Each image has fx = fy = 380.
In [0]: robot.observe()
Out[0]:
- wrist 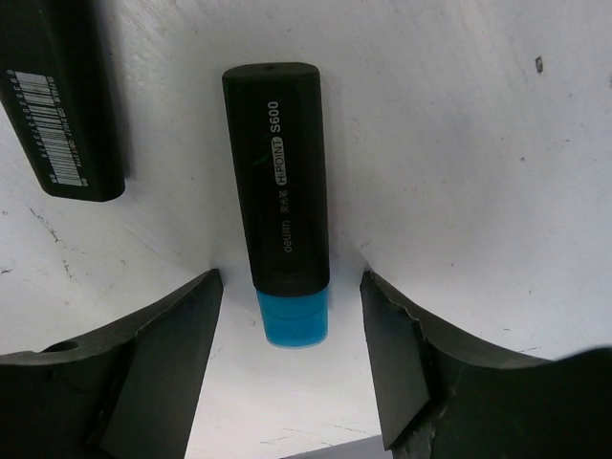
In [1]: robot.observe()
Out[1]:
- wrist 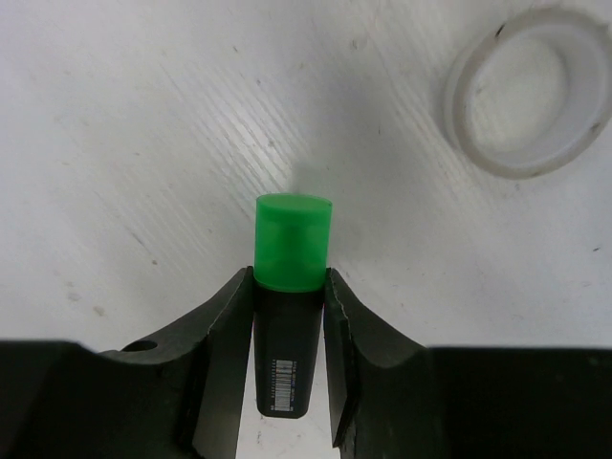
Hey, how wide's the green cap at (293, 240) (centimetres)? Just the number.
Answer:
2.5
